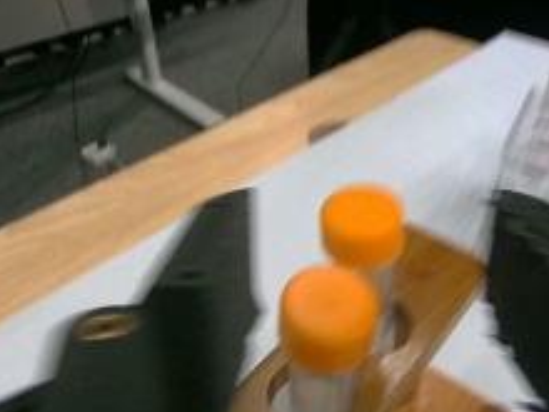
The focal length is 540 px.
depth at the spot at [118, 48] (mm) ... 2097
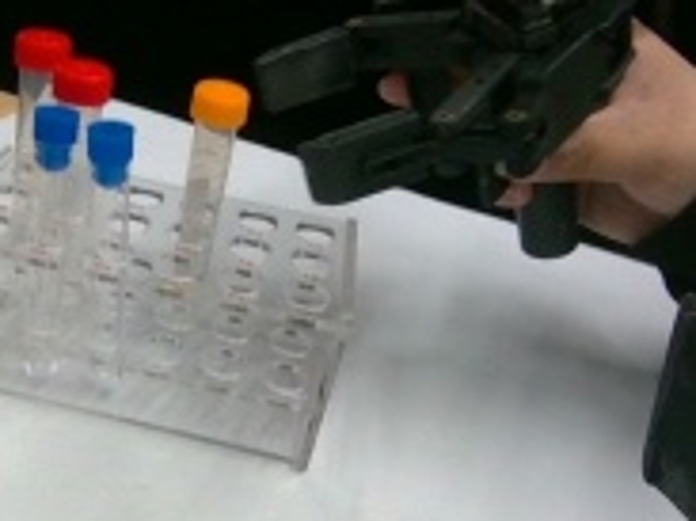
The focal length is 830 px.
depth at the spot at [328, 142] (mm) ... 276
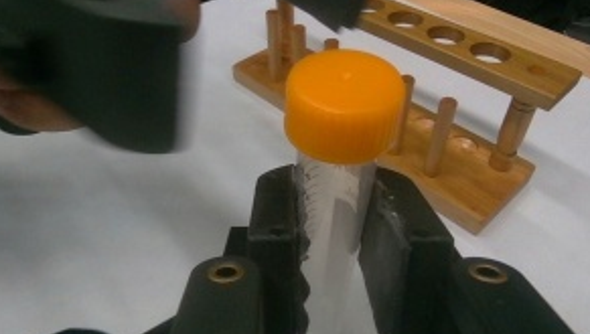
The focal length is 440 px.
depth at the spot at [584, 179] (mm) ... 302
